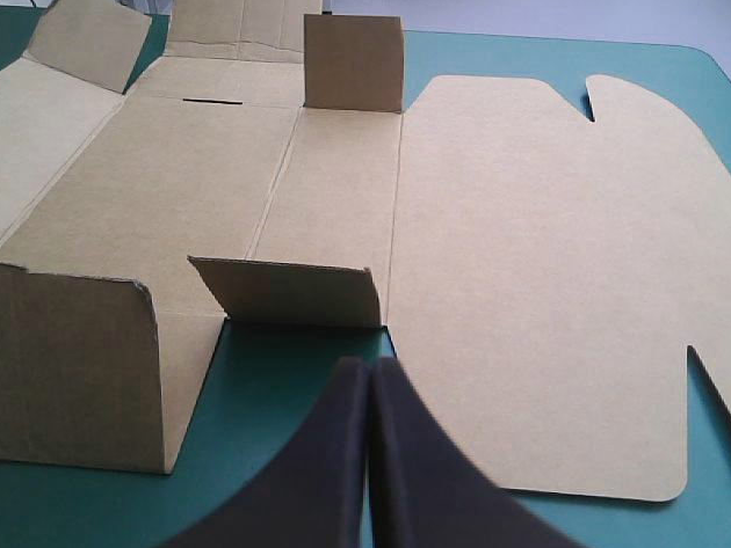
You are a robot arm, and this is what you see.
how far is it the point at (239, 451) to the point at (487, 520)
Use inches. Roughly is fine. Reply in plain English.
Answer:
10 inches or so.
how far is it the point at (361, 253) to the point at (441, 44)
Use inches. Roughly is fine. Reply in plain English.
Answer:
15 inches or so.
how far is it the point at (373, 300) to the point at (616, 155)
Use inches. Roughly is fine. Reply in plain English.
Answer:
12 inches or so.
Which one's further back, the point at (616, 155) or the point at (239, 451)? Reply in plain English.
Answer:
Looks like the point at (616, 155).
